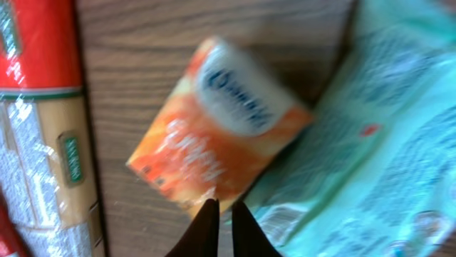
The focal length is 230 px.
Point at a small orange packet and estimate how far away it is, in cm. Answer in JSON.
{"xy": [230, 118], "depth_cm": 9.1}
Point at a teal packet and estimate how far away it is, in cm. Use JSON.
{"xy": [353, 196], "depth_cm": 9.1}
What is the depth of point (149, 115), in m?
0.13
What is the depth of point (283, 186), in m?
0.09
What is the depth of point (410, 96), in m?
0.07
